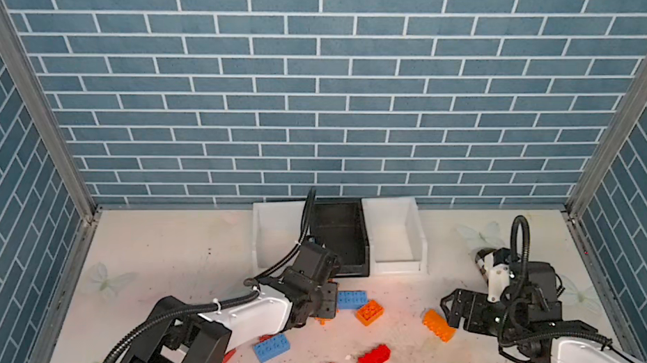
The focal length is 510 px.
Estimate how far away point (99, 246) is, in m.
1.163
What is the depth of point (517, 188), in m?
1.230
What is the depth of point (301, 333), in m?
1.012
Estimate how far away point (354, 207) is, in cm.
114.2
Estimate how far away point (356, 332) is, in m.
1.026
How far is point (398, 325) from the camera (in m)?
1.033
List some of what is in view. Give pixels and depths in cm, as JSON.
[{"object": "red lego", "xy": [375, 358], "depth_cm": 96.3}, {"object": "blue lego", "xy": [266, 350], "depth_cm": 97.6}, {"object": "orange lego near bins", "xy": [368, 313], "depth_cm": 103.0}]
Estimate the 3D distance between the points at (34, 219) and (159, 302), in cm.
62.4
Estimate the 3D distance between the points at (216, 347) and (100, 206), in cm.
86.6
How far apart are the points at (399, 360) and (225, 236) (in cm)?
49.4
